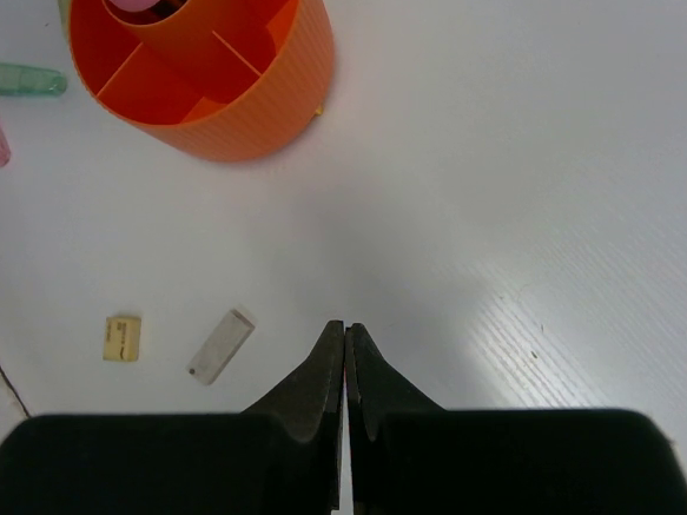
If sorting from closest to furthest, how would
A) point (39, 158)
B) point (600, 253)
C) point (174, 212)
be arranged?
point (600, 253), point (174, 212), point (39, 158)

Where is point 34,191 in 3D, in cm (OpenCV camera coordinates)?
(-25.9, -5.5, 39.1)

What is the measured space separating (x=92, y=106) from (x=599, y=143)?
386mm

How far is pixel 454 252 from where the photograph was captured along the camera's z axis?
0.306 m

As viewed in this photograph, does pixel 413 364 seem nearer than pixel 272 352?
Yes

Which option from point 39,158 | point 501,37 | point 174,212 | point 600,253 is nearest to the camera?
point 600,253

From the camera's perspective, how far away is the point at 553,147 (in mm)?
298

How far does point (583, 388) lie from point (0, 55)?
537 mm

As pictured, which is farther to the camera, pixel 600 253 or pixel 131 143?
pixel 131 143

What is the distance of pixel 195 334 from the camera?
13.49 inches

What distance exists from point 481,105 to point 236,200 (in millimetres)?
186

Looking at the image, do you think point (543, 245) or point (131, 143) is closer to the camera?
point (543, 245)

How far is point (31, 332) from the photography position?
377mm

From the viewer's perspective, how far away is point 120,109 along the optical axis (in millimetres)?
273

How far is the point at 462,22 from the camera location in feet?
1.053

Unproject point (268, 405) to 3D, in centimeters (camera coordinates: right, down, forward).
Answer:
(-1.4, 2.7, 8.3)

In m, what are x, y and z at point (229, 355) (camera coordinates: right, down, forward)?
(-0.081, 0.069, 0.329)

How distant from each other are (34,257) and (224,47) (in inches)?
9.97

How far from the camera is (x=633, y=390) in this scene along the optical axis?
27.2 cm

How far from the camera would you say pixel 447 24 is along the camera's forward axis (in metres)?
0.324

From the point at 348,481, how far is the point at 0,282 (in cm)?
41.9

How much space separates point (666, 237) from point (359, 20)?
0.253 metres

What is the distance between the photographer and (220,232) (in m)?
0.346
